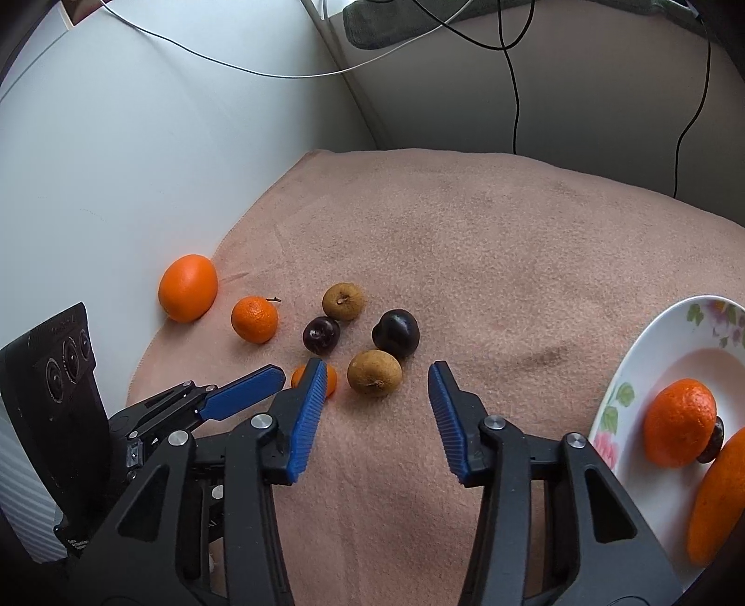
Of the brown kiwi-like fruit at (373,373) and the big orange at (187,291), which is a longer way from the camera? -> big orange
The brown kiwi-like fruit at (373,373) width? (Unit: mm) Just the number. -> 29
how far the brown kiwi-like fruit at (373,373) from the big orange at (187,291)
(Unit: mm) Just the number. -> 217
